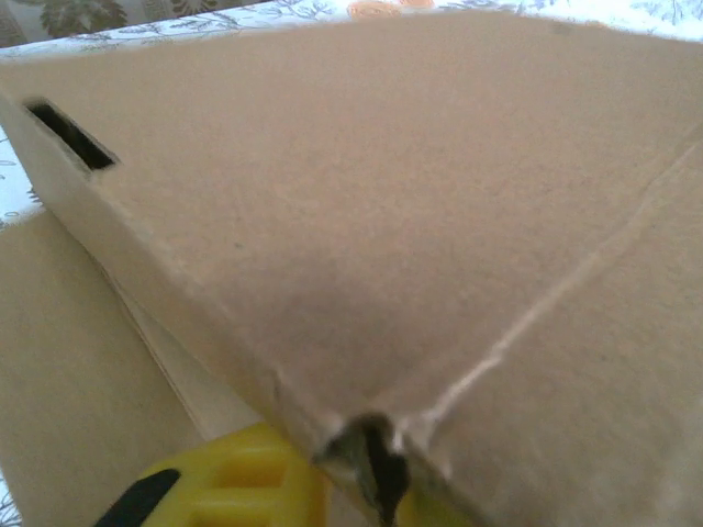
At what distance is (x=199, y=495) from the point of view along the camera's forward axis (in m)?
0.060

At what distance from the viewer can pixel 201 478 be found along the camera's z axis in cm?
6.3

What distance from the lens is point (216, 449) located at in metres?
0.073

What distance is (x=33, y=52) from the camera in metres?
0.250

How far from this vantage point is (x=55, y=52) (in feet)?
0.821

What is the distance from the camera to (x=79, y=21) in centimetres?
27.2

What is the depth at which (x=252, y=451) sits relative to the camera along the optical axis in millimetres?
71
